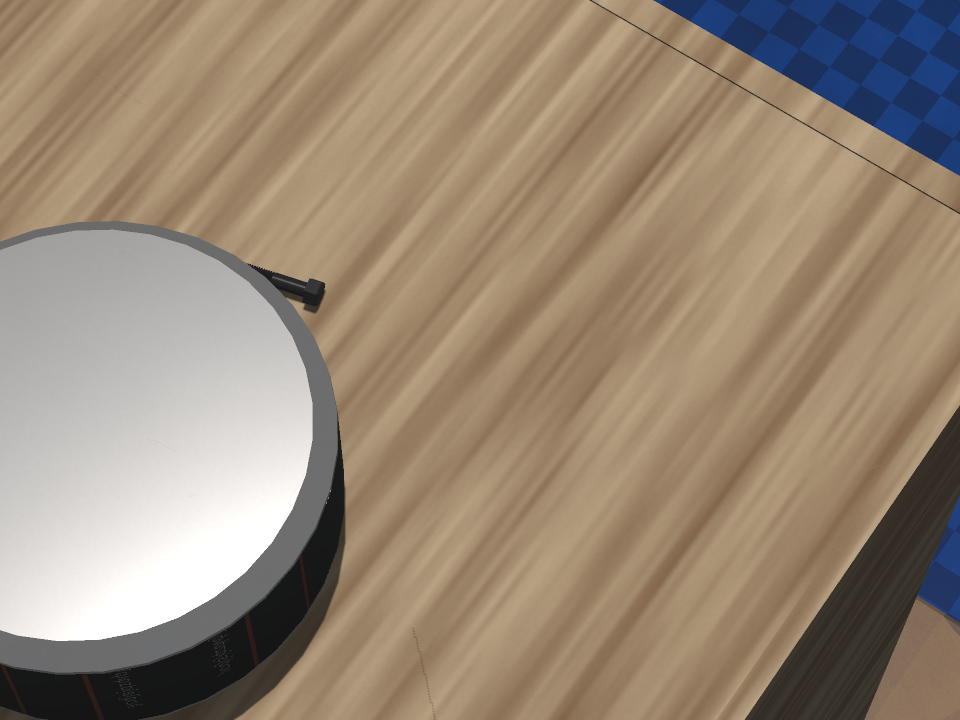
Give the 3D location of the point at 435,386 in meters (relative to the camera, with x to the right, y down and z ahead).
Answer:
(-0.008, 0.005, 0.481)

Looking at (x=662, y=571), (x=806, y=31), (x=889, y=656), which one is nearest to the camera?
(x=662, y=571)

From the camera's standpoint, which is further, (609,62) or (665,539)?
(609,62)

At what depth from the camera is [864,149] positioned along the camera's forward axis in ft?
1.651

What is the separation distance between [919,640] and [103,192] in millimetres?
385

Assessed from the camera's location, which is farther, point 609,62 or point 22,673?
point 609,62

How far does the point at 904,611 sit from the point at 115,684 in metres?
0.273

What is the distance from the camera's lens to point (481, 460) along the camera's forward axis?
47.4 centimetres

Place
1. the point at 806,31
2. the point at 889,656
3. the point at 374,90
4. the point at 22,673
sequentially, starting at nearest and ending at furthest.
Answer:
the point at 22,673 → the point at 374,90 → the point at 889,656 → the point at 806,31

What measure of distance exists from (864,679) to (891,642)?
0.055 feet

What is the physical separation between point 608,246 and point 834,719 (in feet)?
0.632

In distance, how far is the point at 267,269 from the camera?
1.612 feet

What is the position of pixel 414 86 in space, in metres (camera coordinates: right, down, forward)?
(-0.013, -0.054, 0.510)

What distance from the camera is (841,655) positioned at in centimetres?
55.4

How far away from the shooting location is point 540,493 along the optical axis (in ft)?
1.545

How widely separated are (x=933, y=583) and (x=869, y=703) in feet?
2.986

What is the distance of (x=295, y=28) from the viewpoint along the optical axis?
1.693 ft

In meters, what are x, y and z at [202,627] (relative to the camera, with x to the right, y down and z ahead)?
(-0.046, 0.044, 0.425)

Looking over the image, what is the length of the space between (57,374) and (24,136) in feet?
0.260

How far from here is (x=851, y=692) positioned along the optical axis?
0.639 m

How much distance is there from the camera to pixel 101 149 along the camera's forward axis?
50.3 centimetres

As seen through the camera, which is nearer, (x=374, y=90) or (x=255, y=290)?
(x=255, y=290)

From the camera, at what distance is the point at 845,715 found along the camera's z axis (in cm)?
66.4
